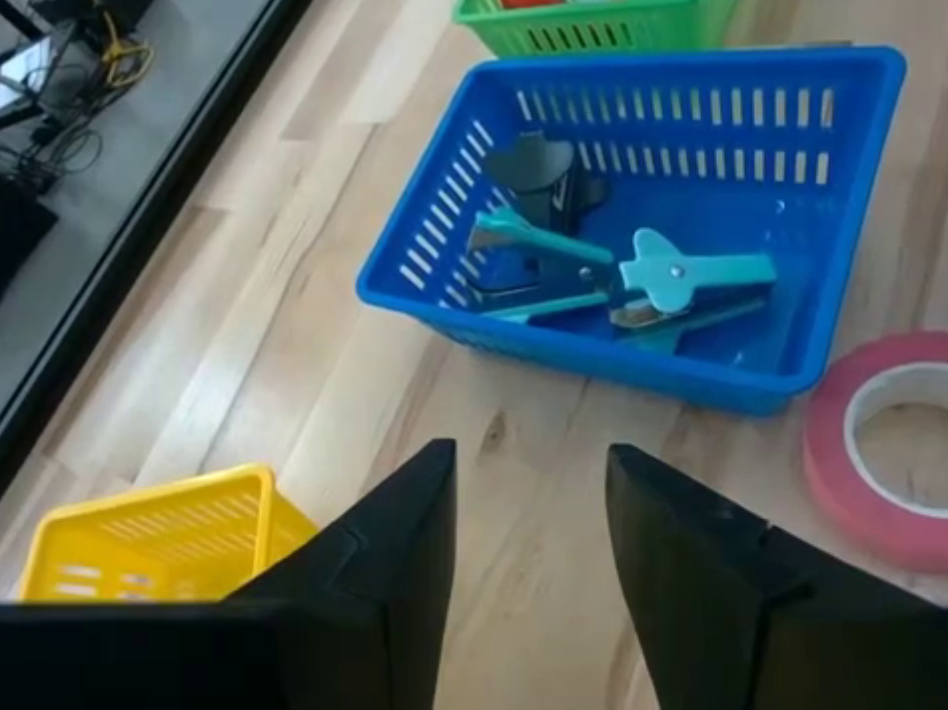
Q: How far should the hand move laterally to line up with the pink tape at pixel (x=925, y=449)?
A: About 124 millimeters to the right, I think.
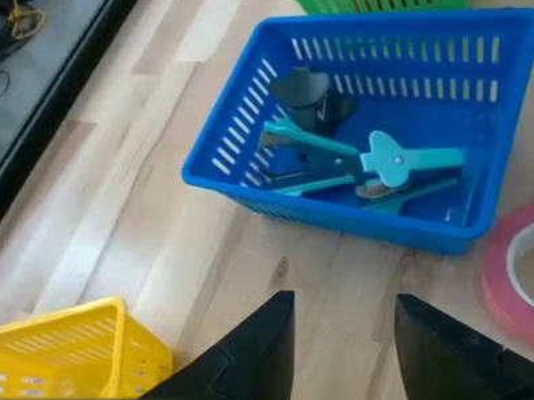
Q: How far should the hand move laterally to line up with the blue basket at pixel (x=409, y=224)?
A: About 31 millimeters to the right, I think.
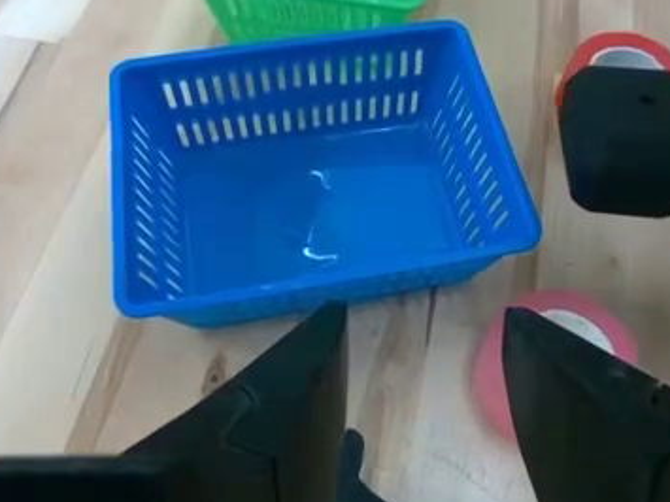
Q: How far should the hand move laterally to line up with the blue slatted basket at pixel (x=312, y=172)?
A: About 40 millimeters to the left, I think.
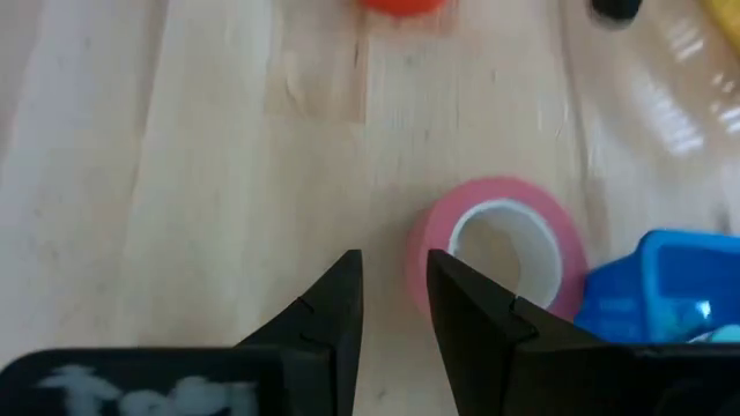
Q: How far should the hand move laterally to line up with the pink tape at pixel (x=502, y=250)?
A: About 44 millimeters to the right, I think.
